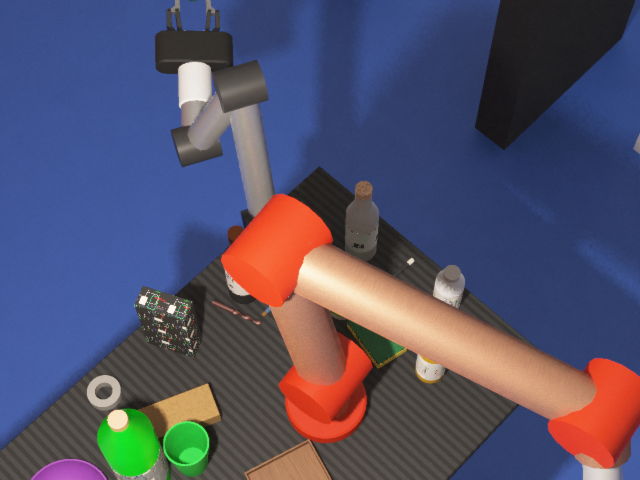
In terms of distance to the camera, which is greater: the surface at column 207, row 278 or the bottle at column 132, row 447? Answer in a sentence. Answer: When the surface at column 207, row 278 and the bottle at column 132, row 447 are compared by camera distance, the farther is the surface at column 207, row 278.
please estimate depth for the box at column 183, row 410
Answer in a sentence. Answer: Along the camera's viewing axis, the box at column 183, row 410 is 2.10 m out.
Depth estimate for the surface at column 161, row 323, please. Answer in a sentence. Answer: The picture puts the surface at column 161, row 323 at a depth of 2.08 m.
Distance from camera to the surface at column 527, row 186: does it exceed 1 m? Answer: Yes
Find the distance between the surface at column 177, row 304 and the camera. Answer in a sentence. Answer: The surface at column 177, row 304 appears at a camera distance of 2.04 m.
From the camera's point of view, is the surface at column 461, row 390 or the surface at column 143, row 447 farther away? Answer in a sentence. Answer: Checking the surface at column 143, row 447 against the surface at column 461, row 390, the farther from the camera turns out to be the surface at column 461, row 390.
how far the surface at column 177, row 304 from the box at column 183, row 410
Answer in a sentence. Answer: distance from the surface at column 177, row 304 to the box at column 183, row 410 is roughly 0.20 m
